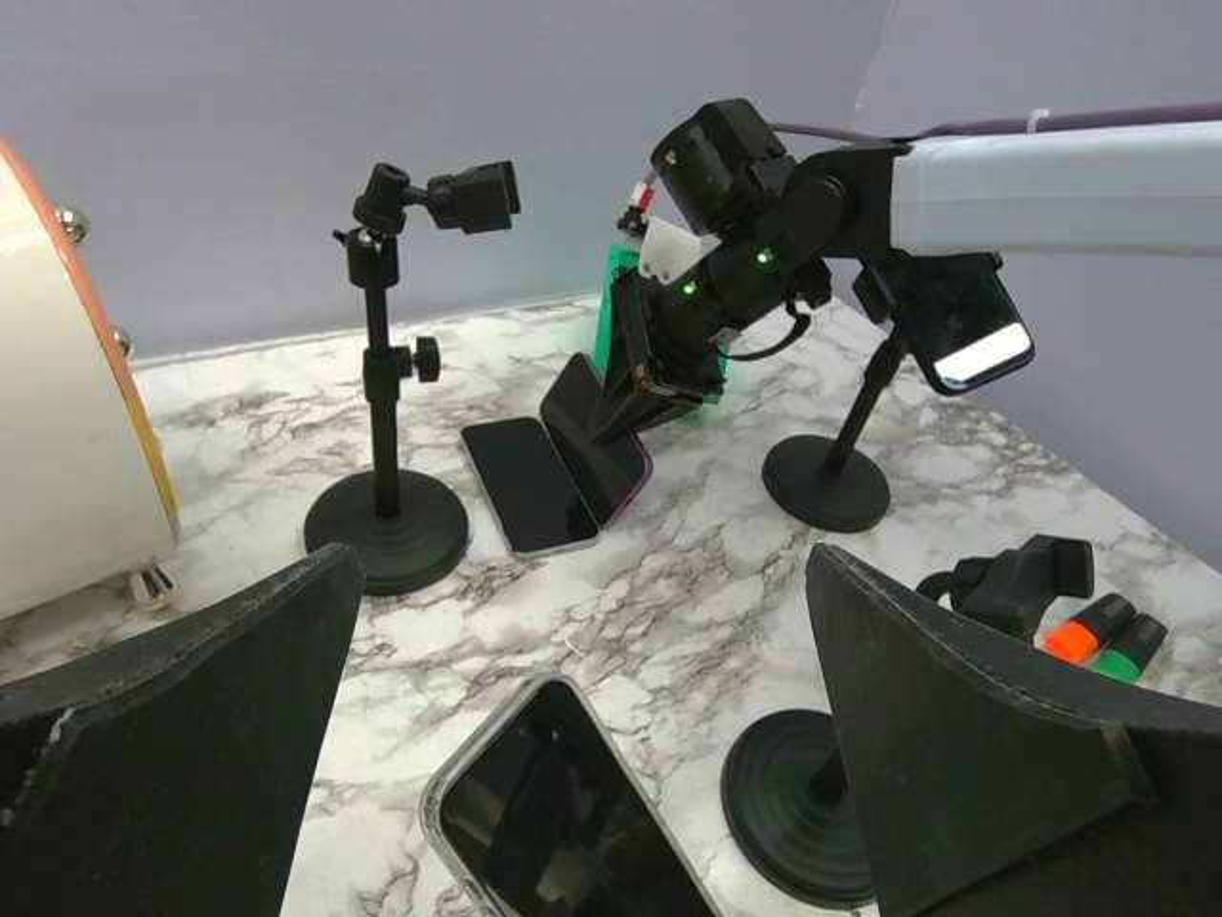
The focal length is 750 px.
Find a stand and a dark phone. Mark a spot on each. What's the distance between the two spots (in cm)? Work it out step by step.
Stand: at (816, 476), depth: about 64.6 cm
Dark phone: at (957, 316), depth: about 48.0 cm
Offset across the image: about 11.6 cm
Depth offset = 64.6 - 48.0 = 16.6 cm
Distance = sqrt(offset across the image^2 + depth offset^2) = sqrt(11.6^2 + 16.6^2) = 20.3 cm
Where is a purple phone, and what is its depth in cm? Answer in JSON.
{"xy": [608, 472], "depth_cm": 58.5}
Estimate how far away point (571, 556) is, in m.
0.550
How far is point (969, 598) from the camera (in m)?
0.279
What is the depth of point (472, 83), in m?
0.637
